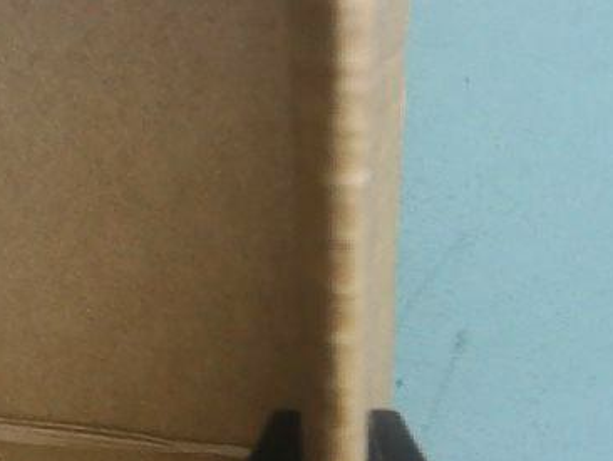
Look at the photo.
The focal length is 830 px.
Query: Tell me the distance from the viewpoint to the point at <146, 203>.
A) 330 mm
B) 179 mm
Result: B
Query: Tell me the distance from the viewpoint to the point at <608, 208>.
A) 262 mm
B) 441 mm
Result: B
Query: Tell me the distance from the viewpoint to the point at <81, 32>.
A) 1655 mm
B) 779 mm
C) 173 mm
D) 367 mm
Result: C
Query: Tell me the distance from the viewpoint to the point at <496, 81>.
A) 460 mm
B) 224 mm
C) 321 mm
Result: A
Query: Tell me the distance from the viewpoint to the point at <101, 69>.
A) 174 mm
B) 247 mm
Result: A
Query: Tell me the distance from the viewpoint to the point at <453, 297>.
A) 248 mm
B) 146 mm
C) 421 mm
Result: C
